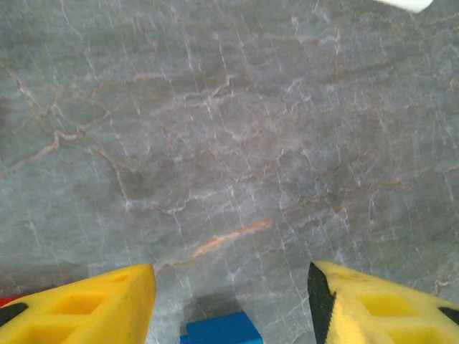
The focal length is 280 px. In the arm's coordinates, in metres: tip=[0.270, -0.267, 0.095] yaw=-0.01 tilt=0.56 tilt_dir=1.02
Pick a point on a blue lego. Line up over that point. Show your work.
Blue lego: pixel (219, 332)
Going straight down, the gripper lands at: (190, 232)
Offset right in the image ≈ 0.014 m
Offset up in the image ≈ -0.055 m
Image right, in the arm's axes = (cos(yaw), sin(yaw)) = (cos(-0.01), sin(-0.01)) = (1.000, -0.010)
Image up, in the arm's axes = (-sin(yaw), cos(yaw)) = (0.010, 1.000)
Move = offset right · image right + offset up · image up = 0.014 · (1.000, -0.010) + (-0.055) · (0.010, 1.000) = (0.013, -0.055) m
Goal = tip + move = (0.270, -0.267) + (0.013, -0.055) = (0.283, -0.322) m
Distance to move = √(0.013² + (-0.055)²) = 0.057 m
Lined up to begin with (within 0.02 m)? 0.057 ≥ 0.02, so no
